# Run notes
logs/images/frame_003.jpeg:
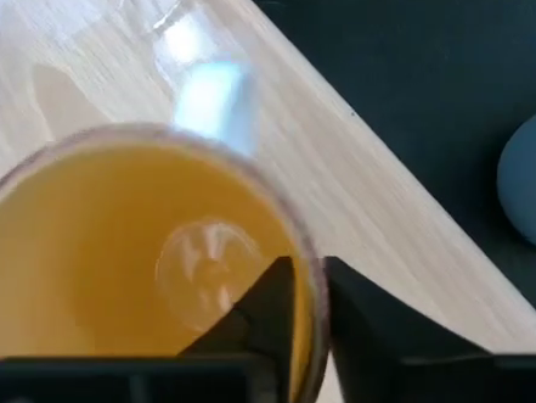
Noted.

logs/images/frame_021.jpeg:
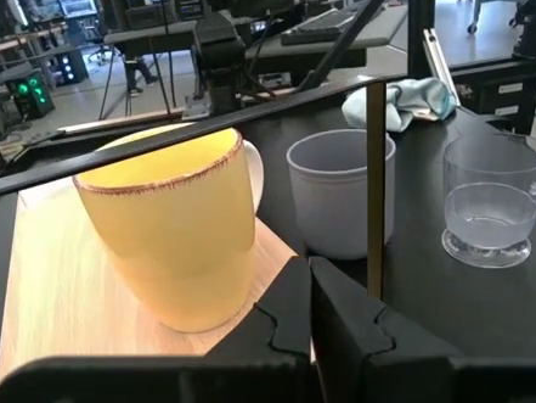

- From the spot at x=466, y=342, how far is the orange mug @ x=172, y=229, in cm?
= 20.3
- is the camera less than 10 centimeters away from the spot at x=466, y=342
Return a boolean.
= False
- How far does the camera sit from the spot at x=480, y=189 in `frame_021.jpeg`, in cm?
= 27.9
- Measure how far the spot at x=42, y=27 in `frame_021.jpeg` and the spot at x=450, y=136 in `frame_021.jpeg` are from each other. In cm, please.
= 538.1
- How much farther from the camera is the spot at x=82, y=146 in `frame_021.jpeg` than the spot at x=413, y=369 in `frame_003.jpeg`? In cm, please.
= 65.5
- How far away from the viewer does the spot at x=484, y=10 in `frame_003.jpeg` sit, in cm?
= 23.7
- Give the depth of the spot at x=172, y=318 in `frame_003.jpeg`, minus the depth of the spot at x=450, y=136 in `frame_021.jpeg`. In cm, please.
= -36.3
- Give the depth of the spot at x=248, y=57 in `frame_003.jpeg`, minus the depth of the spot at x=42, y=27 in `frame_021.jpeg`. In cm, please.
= -442.7
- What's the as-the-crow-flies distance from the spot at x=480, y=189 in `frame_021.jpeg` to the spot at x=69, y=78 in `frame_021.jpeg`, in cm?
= 583.5
